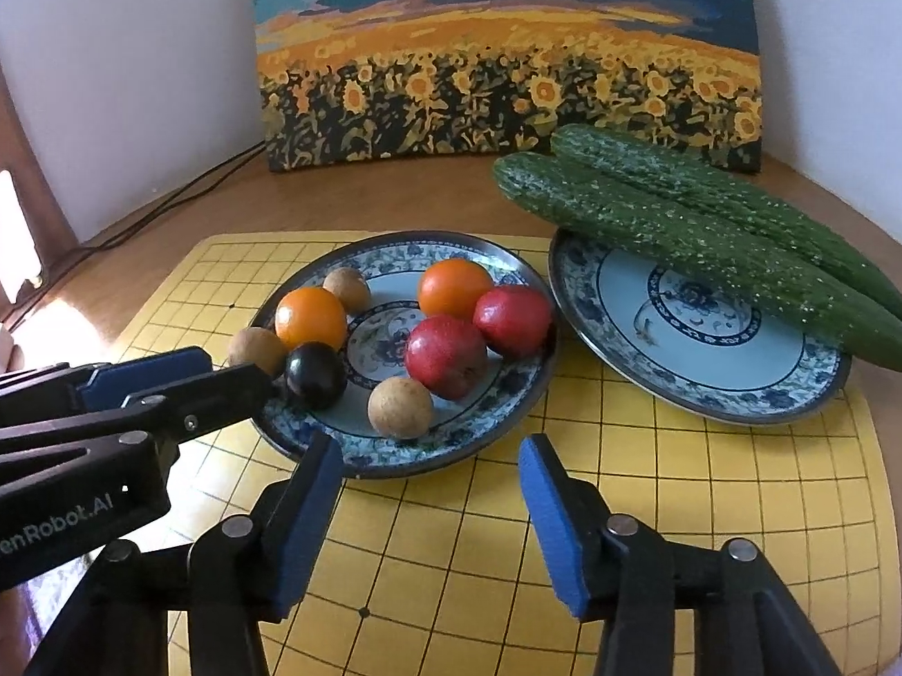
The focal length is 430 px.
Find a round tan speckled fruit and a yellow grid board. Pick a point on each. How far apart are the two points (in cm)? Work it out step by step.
Round tan speckled fruit: pixel (399, 408), depth ≈ 14.8 cm
Yellow grid board: pixel (430, 645), depth ≈ 11.1 cm
Offset across the image ≈ 7.5 cm
Depth offset = 14.8 - 11.1 = 3.7 cm
Total distance = √(offset across the image² + depth offset²) = √(7.5² + 3.7²) = 8.4 cm
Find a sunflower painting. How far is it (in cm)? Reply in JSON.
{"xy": [433, 12], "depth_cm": 29.6}
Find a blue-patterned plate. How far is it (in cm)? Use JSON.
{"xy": [710, 354], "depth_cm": 16.7}
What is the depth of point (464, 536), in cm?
13.7
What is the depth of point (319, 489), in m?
0.090
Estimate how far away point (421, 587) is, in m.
0.126
